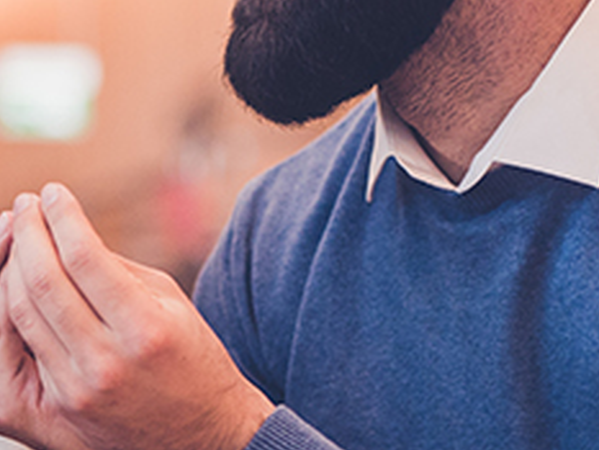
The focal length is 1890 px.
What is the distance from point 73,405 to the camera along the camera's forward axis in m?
1.10

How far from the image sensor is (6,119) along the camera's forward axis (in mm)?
10388

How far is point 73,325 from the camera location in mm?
1078

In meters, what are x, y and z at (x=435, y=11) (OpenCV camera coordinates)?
(0.09, -0.15, 1.32)

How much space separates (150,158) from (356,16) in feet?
30.4

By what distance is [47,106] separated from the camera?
1034 cm

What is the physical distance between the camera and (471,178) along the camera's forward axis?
132 centimetres

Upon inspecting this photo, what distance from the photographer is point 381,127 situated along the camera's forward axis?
4.55ft

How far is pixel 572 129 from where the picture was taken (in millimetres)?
1274

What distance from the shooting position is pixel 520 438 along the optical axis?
1.28 m

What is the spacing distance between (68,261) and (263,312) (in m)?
0.42

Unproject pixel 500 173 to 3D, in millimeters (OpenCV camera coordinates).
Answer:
(135, -36, 1312)

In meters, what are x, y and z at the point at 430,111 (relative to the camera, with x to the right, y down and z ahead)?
(0.09, -0.08, 1.36)

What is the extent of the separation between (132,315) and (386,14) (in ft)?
1.09

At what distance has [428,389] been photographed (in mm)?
1328
